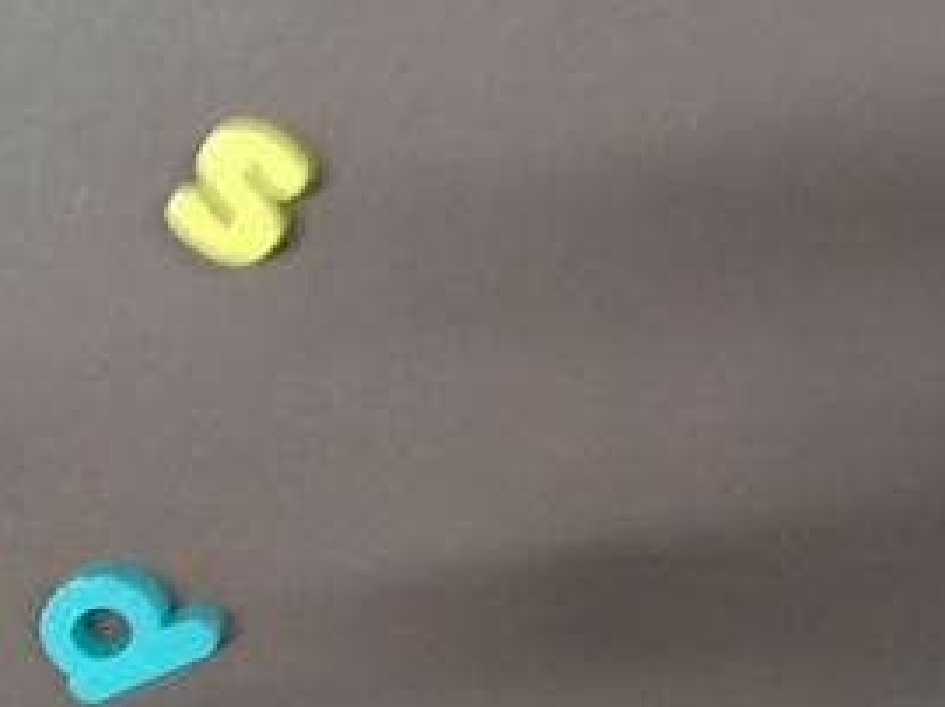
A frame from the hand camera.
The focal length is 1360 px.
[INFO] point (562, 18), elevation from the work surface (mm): 0
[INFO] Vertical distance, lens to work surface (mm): 246
